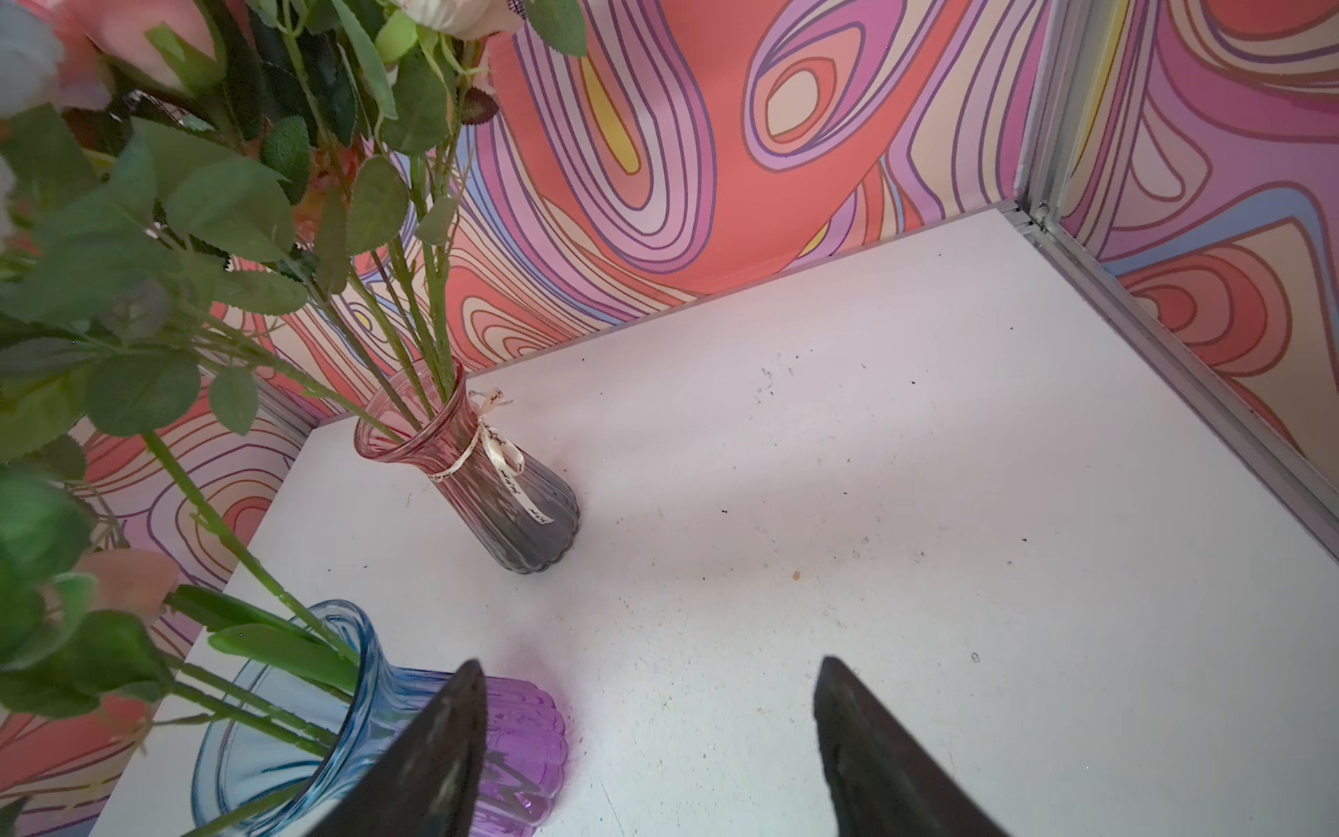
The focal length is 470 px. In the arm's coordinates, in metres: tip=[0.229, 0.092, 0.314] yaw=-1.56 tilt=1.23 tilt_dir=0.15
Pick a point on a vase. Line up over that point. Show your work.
Vase: pixel (527, 536)
Going straight down, the gripper lands at: (809, 813)
Error right in the picture ≈ -0.207 m
Error up in the picture ≈ 0.197 m
Picture right, in the arm's axes = (cos(yaw), sin(yaw)) = (cos(-1.56), sin(-1.56)) = (0.011, -1.000)
Picture up, in the arm's axes = (-sin(yaw), cos(yaw)) = (1.000, 0.011)
Move = error right × picture right + error up × picture up = -0.207 × (0.011, -1.000) + 0.197 × (1.000, 0.011) = (0.195, 0.209) m
Target = tip + move = (0.229, 0.092) + (0.195, 0.209) = (0.424, 0.301) m
Length of the move = √(0.195² + 0.209²) = 0.286 m
Lined up already (within 0.02 m)? 0.286 ≥ 0.02, so no
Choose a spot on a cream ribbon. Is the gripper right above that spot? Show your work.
Cream ribbon: pixel (504, 455)
Going straight down, the gripper lands at: (809, 813)
Error right in the picture ≈ -0.184 m
Error up in the picture ≈ 0.222 m
Picture right, in the arm's axes = (cos(yaw), sin(yaw)) = (cos(-1.56), sin(-1.56)) = (0.011, -1.000)
Picture up, in the arm's axes = (-sin(yaw), cos(yaw)) = (1.000, 0.011)
Move = error right × picture right + error up × picture up = -0.184 × (0.011, -1.000) + 0.222 × (1.000, 0.011) = (0.220, 0.186) m
Target = tip + move = (0.229, 0.092) + (0.220, 0.186) = (0.449, 0.278) m
Length of the move = √(0.220² + 0.186²) = 0.288 m
Lined up (within 0.02 m)? 0.288 ≥ 0.02, so no
